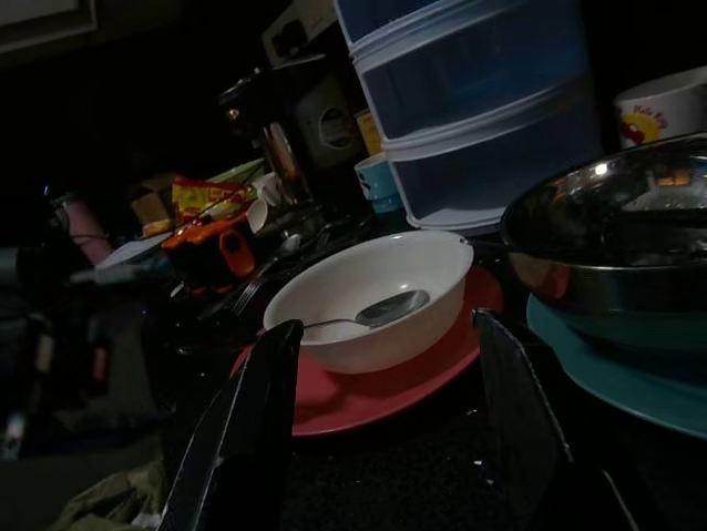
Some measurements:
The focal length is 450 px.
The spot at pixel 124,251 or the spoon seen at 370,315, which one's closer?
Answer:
The spoon seen at 370,315
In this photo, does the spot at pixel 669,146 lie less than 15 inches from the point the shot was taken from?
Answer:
Yes
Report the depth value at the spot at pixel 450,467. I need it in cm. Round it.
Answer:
22 centimeters
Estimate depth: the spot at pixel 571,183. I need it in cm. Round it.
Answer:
28 centimeters
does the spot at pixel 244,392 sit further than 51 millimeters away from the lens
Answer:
Yes
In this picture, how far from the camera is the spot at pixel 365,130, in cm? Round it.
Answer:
70 centimeters
